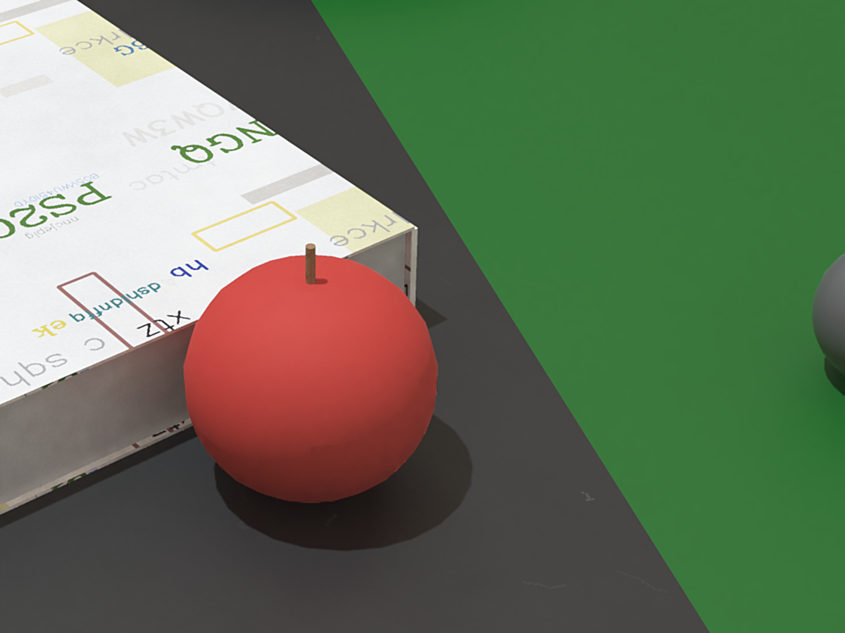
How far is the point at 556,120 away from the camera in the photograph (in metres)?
0.665

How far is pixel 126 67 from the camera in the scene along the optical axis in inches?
24.31

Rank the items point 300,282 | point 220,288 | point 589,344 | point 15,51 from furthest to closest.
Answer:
point 15,51, point 589,344, point 220,288, point 300,282

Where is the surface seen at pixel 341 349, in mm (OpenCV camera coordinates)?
(-19, 8, 470)

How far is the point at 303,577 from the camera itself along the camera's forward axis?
48.1cm

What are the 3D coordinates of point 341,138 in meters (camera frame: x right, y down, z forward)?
(-0.026, -0.057, 0.650)

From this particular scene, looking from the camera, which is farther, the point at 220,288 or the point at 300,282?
the point at 220,288

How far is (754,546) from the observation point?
0.495 metres

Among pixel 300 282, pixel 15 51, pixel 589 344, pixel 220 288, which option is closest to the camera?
pixel 300 282

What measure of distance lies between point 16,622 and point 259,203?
14.4 centimetres

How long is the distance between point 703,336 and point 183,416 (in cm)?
14.8

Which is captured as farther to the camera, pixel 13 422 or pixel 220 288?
pixel 220 288

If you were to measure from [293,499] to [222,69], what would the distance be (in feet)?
0.783

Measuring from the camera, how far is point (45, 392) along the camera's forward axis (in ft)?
1.609

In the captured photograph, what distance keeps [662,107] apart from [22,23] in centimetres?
21.0

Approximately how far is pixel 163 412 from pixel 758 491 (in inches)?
6.02

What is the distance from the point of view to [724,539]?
0.497m

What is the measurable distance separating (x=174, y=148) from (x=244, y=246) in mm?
56

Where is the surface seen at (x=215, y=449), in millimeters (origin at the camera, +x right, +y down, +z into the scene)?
(-49, 32, 484)

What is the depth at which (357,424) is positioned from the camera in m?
0.472

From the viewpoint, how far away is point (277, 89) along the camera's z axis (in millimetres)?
676

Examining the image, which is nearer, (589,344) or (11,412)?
(11,412)

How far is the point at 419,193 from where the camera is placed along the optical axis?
625mm
